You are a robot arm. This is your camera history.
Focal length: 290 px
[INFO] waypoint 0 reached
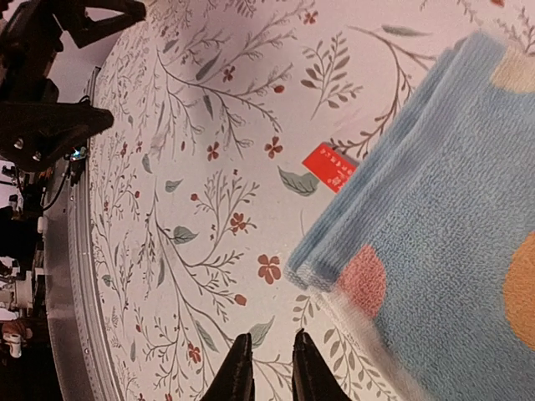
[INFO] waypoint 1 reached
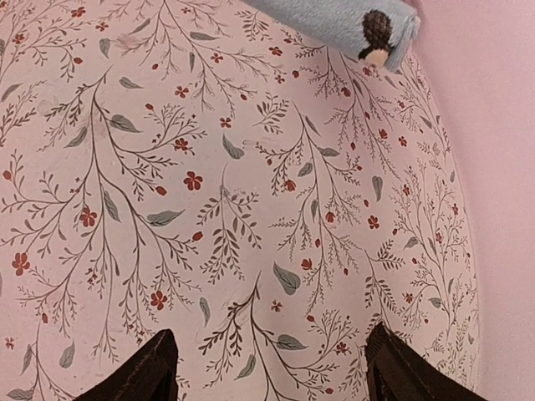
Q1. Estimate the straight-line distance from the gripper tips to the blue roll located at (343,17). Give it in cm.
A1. ~18.1 cm

